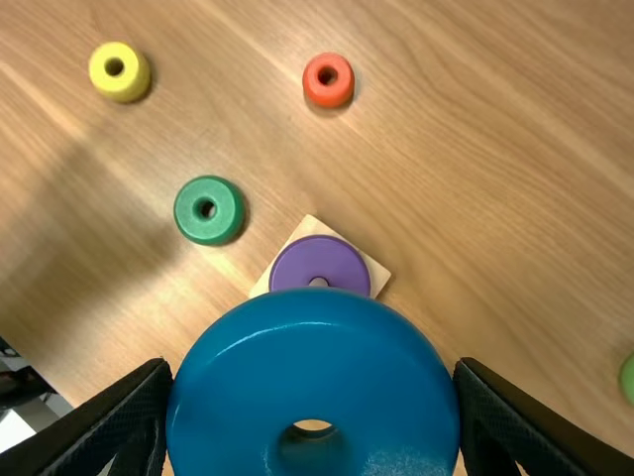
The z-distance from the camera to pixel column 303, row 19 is 337 mm.
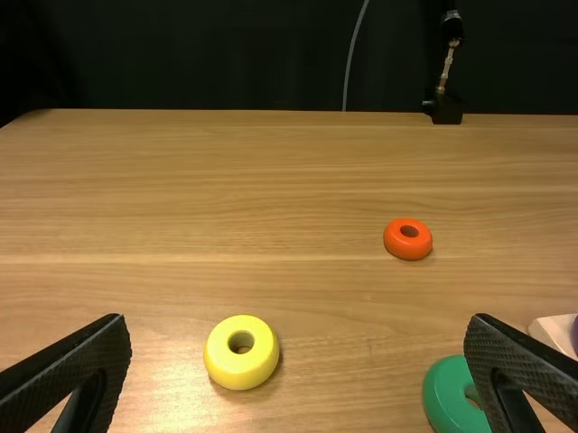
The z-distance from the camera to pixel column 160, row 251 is 321 mm.
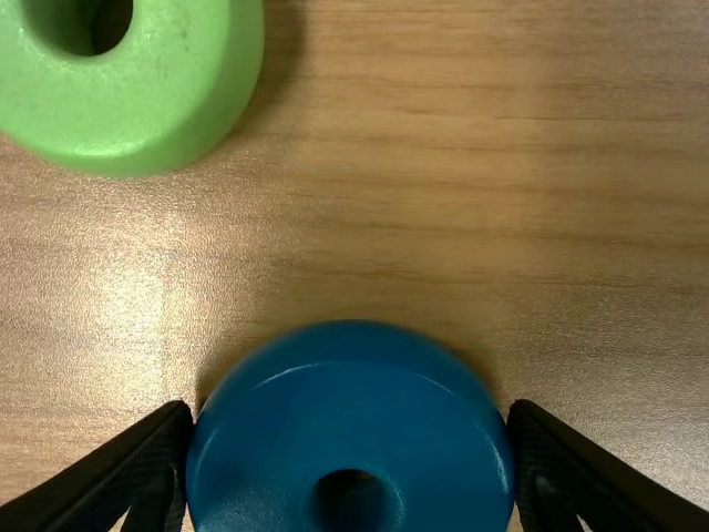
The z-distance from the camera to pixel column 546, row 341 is 97 mm.
